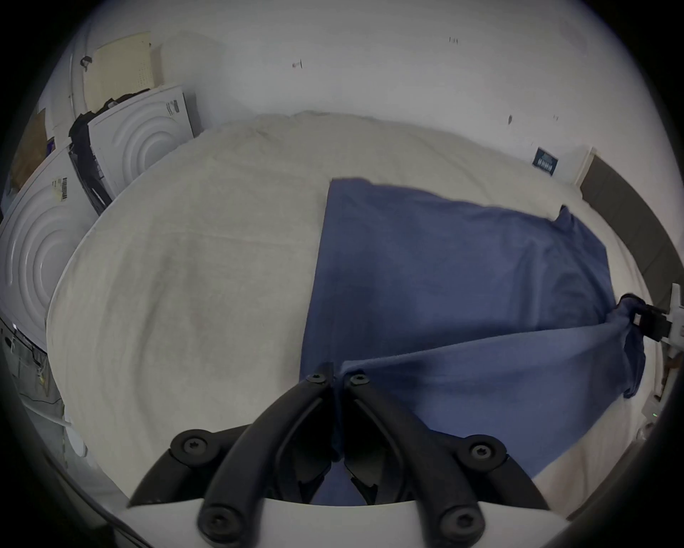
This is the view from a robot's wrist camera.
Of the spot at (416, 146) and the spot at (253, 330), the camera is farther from the spot at (416, 146).
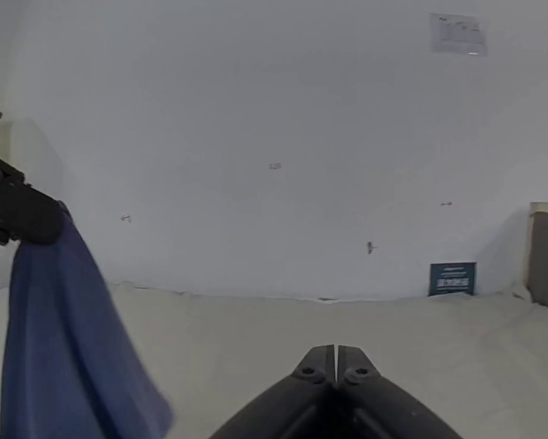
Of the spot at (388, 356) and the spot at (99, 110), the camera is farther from the spot at (99, 110).
